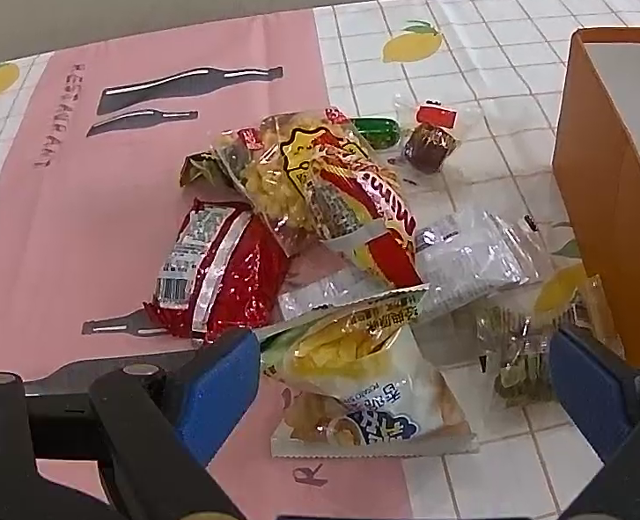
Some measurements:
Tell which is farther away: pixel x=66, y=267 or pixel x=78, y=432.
Pixel x=66, y=267.
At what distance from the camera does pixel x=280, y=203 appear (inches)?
15.9 inches.
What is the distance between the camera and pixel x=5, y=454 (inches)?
3.0 inches.
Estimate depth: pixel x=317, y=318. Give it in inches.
12.0 inches.
